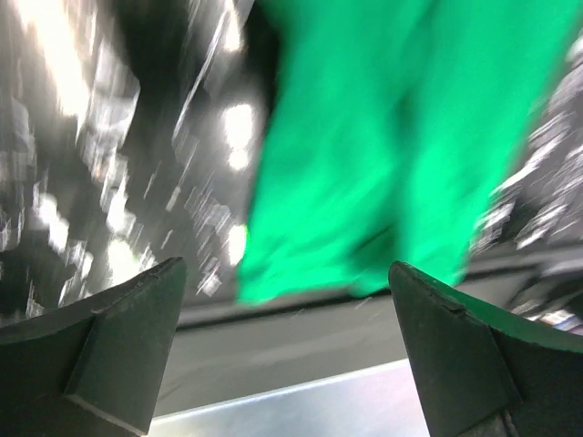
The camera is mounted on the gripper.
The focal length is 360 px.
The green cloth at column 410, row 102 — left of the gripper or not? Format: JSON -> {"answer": false}
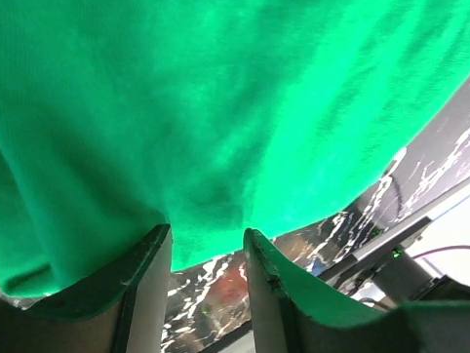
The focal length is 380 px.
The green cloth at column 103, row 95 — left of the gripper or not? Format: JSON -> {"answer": true}
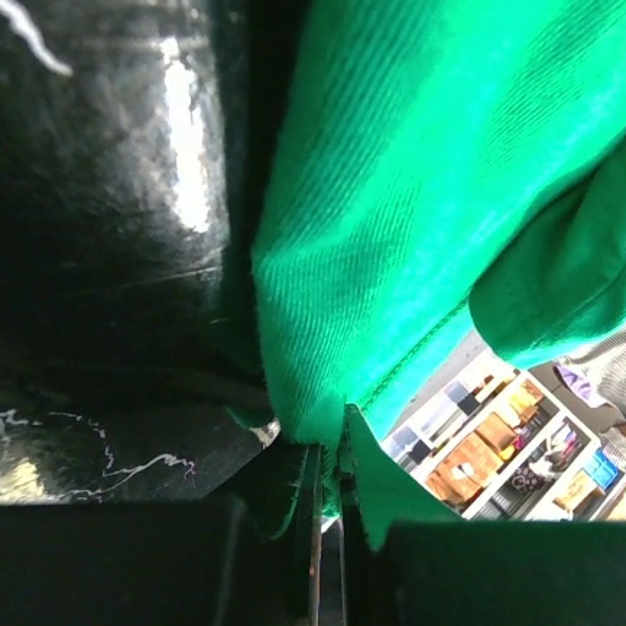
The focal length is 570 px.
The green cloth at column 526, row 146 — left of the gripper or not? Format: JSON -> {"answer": false}
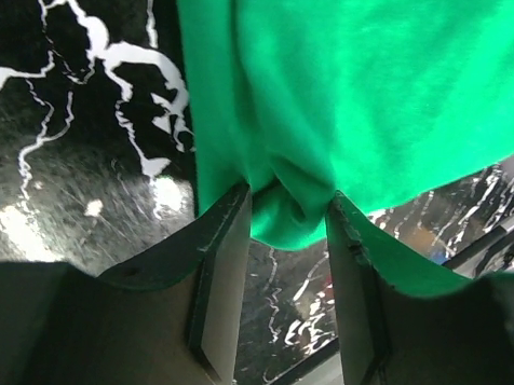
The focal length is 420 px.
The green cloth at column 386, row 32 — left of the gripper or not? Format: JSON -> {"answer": false}
